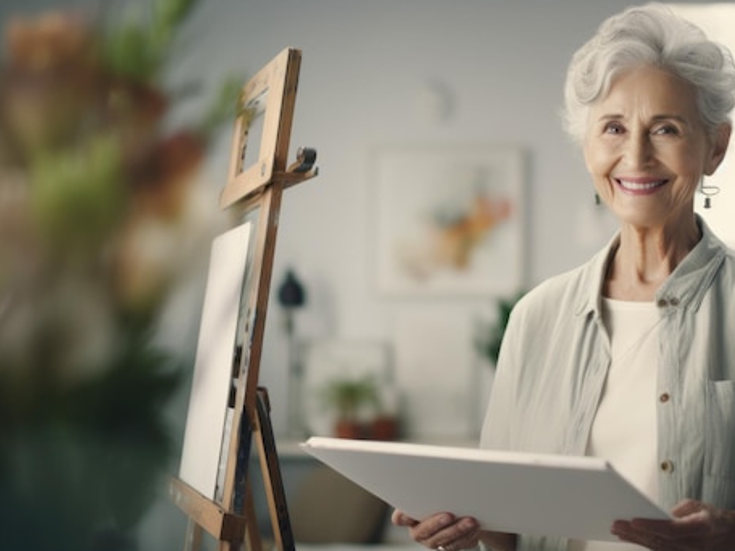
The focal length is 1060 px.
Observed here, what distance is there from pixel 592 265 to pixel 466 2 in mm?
3479

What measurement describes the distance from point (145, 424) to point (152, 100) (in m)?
1.04

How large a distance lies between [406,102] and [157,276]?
1.96 meters

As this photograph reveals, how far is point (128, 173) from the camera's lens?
319 cm

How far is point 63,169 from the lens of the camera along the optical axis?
314 centimetres

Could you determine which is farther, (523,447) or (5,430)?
(5,430)

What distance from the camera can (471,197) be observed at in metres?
4.85

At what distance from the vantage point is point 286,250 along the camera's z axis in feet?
16.0

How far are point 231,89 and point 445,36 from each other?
168 cm

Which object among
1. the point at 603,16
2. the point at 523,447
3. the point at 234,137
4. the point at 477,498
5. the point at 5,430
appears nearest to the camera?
the point at 477,498

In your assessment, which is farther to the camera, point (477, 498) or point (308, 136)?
point (308, 136)

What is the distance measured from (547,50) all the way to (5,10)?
242 centimetres

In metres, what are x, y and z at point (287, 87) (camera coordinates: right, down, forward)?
(-0.14, -0.34, 1.90)

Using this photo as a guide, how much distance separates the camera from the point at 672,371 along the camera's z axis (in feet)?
4.71

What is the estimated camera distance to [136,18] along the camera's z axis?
14.0 ft

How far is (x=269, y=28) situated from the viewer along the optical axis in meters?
4.93

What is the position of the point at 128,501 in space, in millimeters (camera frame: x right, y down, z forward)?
(-712, 675, 3201)

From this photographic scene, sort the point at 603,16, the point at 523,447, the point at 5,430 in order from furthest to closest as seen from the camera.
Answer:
the point at 603,16, the point at 5,430, the point at 523,447

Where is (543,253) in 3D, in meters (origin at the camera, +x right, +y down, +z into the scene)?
(0.81, -0.10, 4.81)

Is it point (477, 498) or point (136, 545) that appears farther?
point (136, 545)

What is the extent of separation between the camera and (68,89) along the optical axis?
3.17 meters

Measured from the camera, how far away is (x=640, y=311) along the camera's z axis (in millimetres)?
1522

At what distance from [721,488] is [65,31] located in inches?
110
